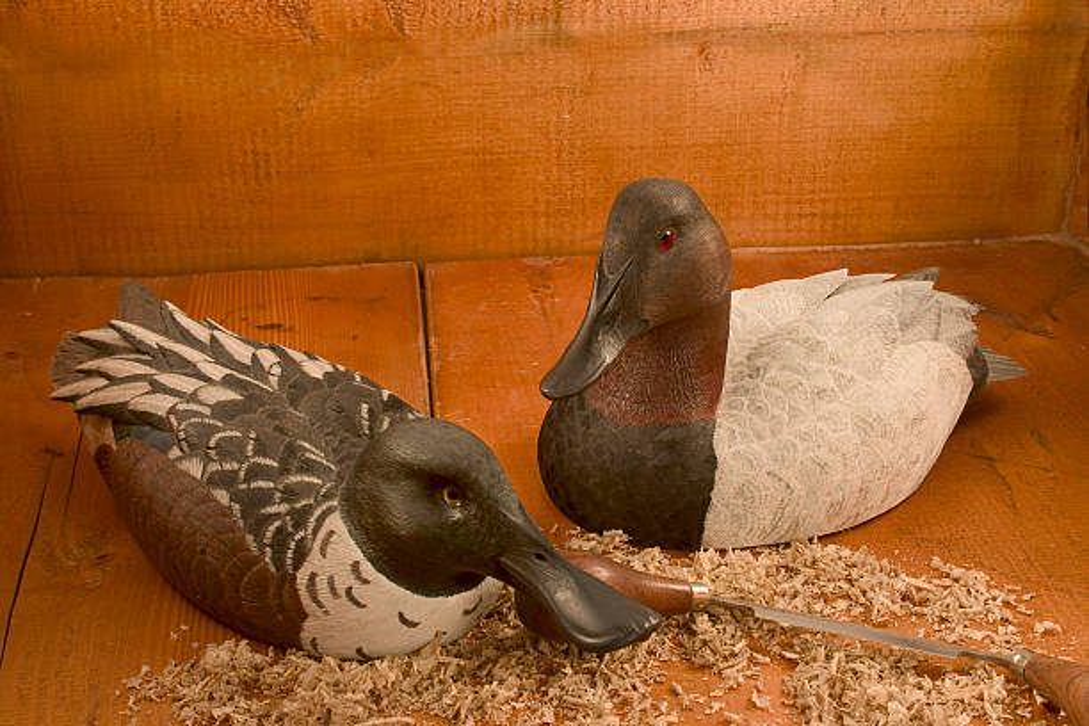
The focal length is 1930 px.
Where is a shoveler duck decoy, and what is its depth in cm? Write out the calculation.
Position in the image: (308, 492)
Edges: (52, 369), (629, 641)
Apparent size = √((629 - 52)² + (641 - 369)²) = 638 px
Actual size ≈ 32.7 cm
Depth = focal length × actual size / apparent size = 1930 × 32.7 / 638 = 98.9 cm
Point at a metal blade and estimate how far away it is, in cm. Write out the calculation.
Position in the image: (860, 632)
Edges: (707, 600), (1013, 664)
Apparent size = √((1013 - 707)² + (664 - 600)²) = 313 px
Actual size ≈ 16.3 cm
Depth = focal length × actual size / apparent size = 1930 × 16.3 / 313 = 100.5 cm
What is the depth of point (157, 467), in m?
1.02
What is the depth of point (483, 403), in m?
1.25
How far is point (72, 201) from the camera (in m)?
1.41
